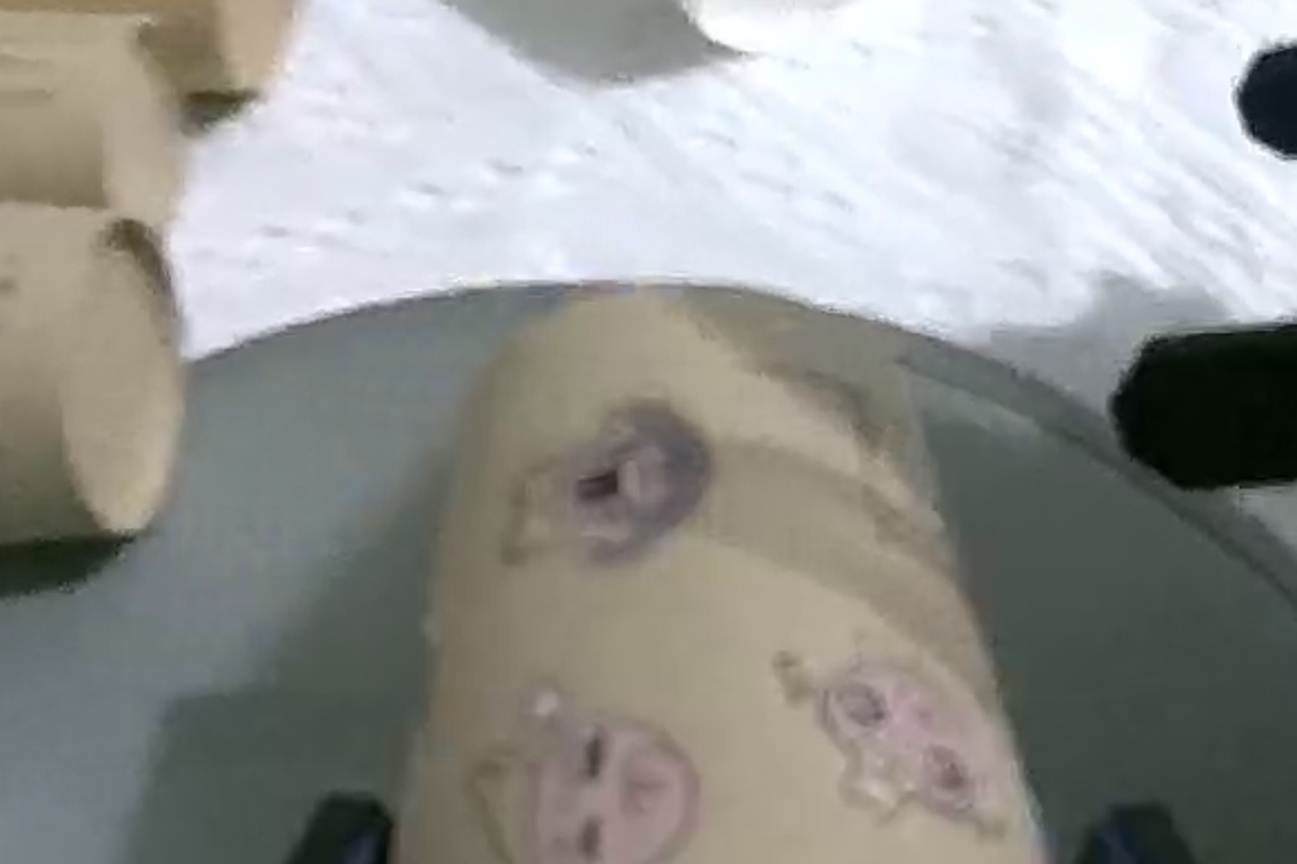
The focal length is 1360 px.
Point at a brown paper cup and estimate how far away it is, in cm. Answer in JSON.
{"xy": [718, 765], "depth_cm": 9.4}
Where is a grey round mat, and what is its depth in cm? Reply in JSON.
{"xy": [32, 831], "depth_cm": 18.7}
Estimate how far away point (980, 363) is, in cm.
24.1
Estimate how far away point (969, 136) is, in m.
0.283
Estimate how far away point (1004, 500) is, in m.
0.222
